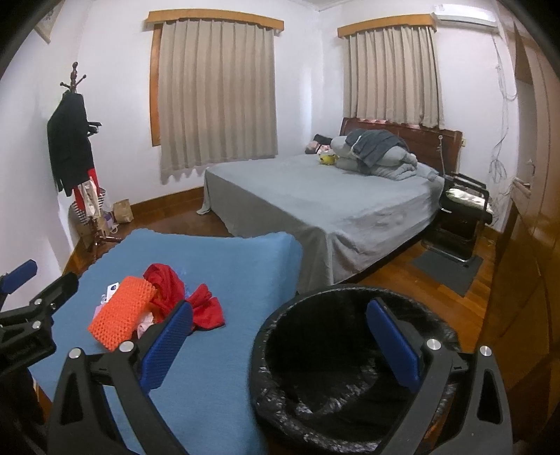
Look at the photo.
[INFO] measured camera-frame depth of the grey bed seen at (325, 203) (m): 1.0
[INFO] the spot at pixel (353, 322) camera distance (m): 0.4
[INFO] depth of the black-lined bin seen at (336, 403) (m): 0.3
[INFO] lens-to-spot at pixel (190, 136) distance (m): 2.2
